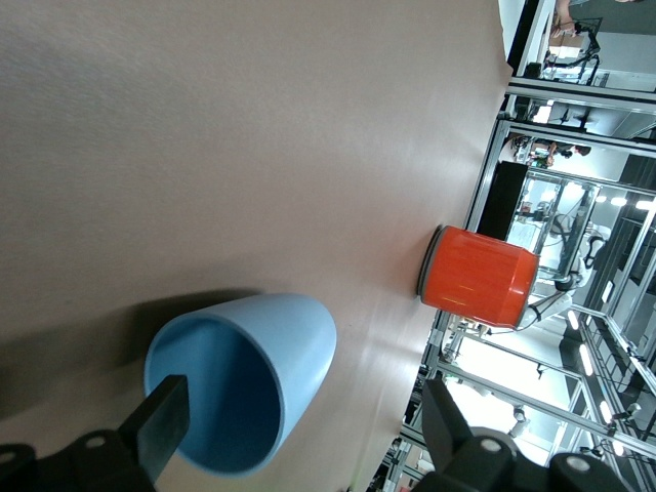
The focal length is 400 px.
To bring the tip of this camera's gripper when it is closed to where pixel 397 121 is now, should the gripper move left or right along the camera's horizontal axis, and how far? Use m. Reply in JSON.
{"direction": "right", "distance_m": 0.080}

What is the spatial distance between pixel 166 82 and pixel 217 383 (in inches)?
5.98

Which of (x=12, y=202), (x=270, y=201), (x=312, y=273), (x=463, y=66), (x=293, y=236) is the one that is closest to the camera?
(x=12, y=202)

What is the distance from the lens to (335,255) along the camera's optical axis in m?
0.373

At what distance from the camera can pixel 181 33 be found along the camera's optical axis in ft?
0.514

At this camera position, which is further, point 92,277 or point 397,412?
point 397,412

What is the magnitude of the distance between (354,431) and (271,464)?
34.5 centimetres

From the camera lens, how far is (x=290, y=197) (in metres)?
0.269

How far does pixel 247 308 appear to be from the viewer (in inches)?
7.44

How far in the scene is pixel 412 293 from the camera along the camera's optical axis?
808mm

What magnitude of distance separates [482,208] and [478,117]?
3.329 feet

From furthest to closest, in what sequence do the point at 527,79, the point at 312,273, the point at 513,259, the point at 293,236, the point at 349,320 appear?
the point at 527,79 → the point at 513,259 → the point at 349,320 → the point at 312,273 → the point at 293,236

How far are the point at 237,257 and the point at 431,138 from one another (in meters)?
0.417

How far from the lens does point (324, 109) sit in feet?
0.902

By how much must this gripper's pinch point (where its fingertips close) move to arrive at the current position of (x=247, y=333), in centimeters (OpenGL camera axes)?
(-2.5, 2.8, -0.1)

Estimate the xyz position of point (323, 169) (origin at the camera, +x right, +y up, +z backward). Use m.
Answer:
(-0.006, 0.061, -0.300)

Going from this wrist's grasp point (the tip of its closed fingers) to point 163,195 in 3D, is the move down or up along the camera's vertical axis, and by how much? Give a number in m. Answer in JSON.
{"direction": "up", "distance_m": 0.086}

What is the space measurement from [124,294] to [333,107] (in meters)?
0.192

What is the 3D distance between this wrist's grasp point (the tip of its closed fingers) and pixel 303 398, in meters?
0.029

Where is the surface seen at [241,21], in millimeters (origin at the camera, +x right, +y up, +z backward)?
(-42, 106, -183)

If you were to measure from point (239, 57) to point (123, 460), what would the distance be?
0.559ft

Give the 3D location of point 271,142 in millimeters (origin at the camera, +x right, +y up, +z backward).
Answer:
(-35, 63, -231)

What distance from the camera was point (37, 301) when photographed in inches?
5.41

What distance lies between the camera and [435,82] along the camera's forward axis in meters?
0.500

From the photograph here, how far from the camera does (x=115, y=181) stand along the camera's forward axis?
0.150m

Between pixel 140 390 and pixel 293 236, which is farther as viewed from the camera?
pixel 293 236

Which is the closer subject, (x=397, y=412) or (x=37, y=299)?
(x=37, y=299)
